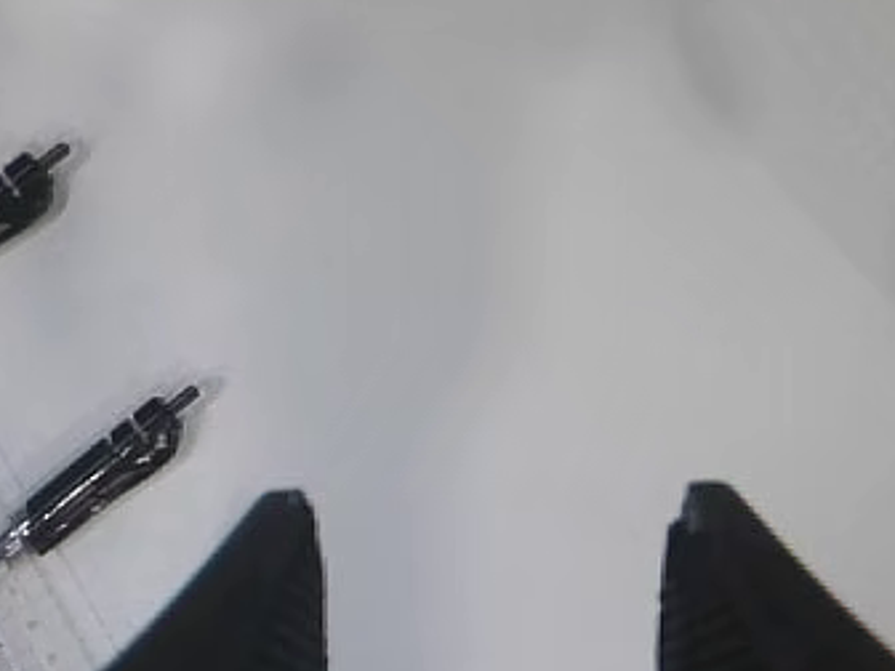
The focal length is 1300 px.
<question>How far does the hand have to reach forward to get level with the pen at 137,448?</question>
<answer>7.6 inches</answer>
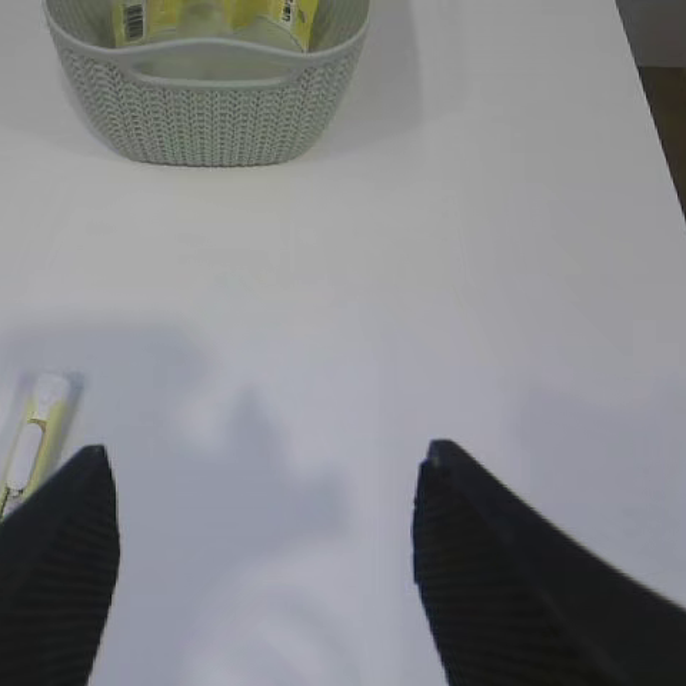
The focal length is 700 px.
<question>How far does the hand have to reach forward to get level with the basket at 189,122?</question>
<answer>9.7 inches</answer>
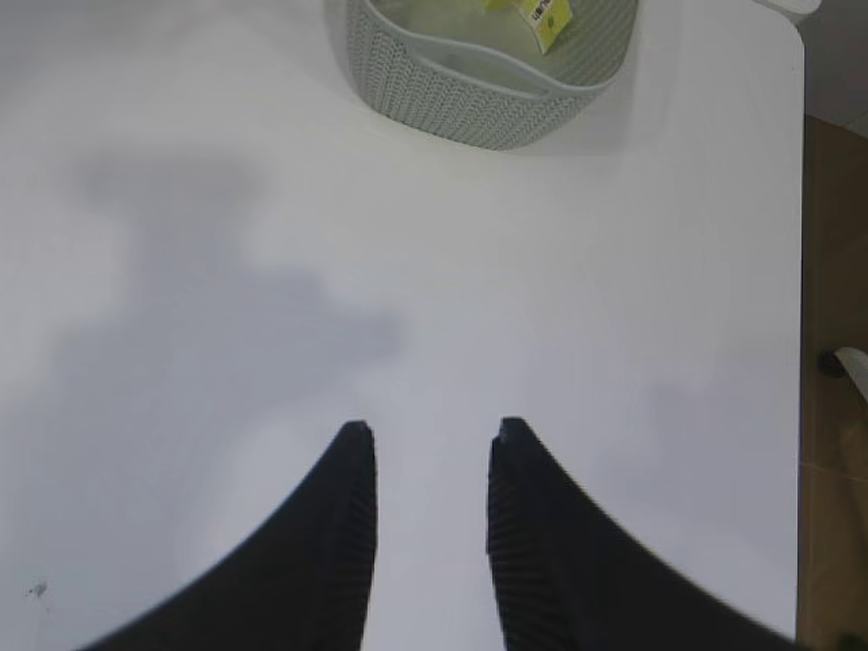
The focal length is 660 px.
<question>How far does the hand have to reach forward to get level with the basket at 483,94?</question>
<answer>10.0 inches</answer>
